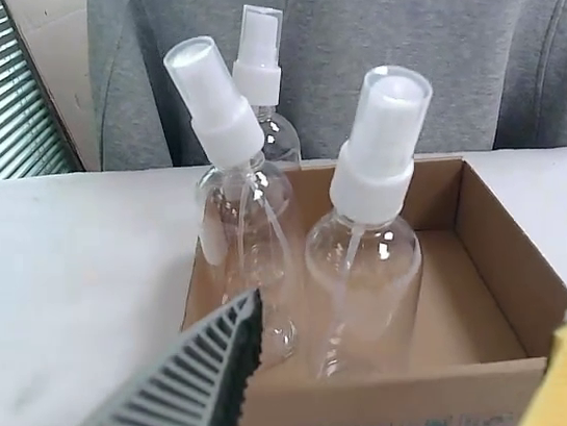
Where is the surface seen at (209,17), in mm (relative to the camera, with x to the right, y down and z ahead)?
(-60, -158, 381)

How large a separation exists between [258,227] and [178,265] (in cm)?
11.5

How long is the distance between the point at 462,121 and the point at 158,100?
0.873 ft

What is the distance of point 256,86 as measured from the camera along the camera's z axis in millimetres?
215

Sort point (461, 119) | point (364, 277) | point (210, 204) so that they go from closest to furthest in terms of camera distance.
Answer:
1. point (364, 277)
2. point (210, 204)
3. point (461, 119)

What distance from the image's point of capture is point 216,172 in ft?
0.633

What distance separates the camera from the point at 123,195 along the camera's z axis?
362 mm

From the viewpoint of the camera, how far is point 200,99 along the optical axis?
161 millimetres

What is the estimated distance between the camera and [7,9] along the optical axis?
2.836ft

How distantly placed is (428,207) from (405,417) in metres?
0.162

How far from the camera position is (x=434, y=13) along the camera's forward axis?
1.123ft

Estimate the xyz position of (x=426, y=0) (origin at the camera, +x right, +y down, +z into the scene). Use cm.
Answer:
(10.4, -15.5, 33.8)

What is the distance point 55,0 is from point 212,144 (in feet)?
3.332

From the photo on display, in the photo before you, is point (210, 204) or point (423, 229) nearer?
point (210, 204)

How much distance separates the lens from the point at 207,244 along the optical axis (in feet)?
0.696

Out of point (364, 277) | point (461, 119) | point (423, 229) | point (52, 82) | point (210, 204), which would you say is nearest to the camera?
point (364, 277)

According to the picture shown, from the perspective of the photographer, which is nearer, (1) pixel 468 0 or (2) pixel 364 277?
(2) pixel 364 277

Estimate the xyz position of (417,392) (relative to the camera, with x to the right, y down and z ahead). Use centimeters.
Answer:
(4.5, 6.0, 15.7)

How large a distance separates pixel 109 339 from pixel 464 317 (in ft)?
0.608

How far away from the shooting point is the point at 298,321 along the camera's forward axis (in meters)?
0.236

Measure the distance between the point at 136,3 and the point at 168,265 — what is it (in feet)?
0.761

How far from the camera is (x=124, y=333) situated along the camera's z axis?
25.1 centimetres

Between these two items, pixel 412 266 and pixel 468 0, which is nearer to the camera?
pixel 412 266
